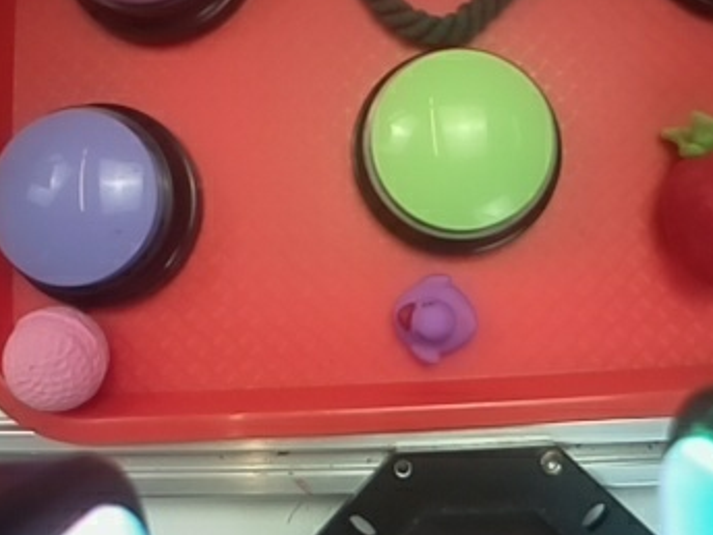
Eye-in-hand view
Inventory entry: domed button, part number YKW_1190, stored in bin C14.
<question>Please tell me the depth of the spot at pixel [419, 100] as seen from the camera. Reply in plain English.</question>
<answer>Seen from the camera, the spot at pixel [419, 100] lies at a depth of 10.8 inches.</answer>
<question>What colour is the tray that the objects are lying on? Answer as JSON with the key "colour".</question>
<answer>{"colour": "red"}</answer>
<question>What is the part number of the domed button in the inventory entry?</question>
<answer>The domed button's part number is YKW_1190.</answer>
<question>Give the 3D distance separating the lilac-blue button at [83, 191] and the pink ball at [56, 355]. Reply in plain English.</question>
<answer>The segment joining the lilac-blue button at [83, 191] and the pink ball at [56, 355] has a length of 2.7 inches.</answer>
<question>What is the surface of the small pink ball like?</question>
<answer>The pink ball has a bumpy, wrinkled surface.</answer>
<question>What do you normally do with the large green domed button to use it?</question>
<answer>Press it down</answer>
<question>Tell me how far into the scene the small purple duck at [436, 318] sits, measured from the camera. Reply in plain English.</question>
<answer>The z-distance from the camera to the small purple duck at [436, 318] is 11.2 inches.</answer>
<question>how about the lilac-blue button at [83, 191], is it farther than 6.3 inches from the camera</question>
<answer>yes</answer>
